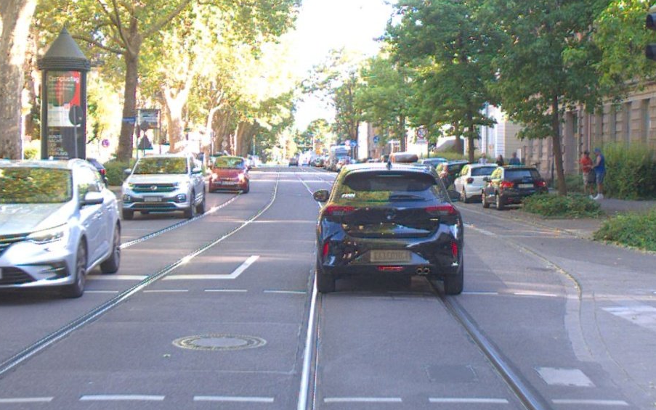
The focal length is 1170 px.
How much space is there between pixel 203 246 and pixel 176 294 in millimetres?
6736

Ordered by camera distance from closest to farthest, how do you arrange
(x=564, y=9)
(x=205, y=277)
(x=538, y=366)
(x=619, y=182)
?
(x=538, y=366), (x=205, y=277), (x=564, y=9), (x=619, y=182)

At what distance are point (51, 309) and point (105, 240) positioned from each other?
113 inches

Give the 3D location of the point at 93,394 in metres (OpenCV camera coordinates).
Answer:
(-1.48, 1.14, 7.52)

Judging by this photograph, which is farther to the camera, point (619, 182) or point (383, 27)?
point (383, 27)

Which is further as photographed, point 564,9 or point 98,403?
point 564,9

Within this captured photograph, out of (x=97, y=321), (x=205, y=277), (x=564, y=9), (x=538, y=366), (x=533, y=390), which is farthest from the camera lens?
(x=564, y=9)

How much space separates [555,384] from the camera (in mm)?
8123

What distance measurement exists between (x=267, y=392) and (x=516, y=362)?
7.09 ft

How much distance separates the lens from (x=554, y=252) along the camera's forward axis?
63.2 feet

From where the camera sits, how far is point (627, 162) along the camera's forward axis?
137 ft

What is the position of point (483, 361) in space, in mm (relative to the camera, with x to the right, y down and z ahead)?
(1179, 1132, 8935)

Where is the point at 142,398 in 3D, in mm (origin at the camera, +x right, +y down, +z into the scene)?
(-1165, 1159, 7476)

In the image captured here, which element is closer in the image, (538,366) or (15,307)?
(538,366)

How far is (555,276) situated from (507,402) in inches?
331

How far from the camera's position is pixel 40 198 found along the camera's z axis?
13504 millimetres

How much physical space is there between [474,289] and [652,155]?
2907cm

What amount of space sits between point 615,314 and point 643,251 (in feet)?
26.3

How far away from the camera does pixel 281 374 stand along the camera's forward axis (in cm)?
827

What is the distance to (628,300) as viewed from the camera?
12928 mm

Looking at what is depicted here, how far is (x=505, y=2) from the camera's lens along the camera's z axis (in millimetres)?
31646

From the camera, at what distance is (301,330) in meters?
10.4

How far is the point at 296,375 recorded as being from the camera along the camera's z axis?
324 inches
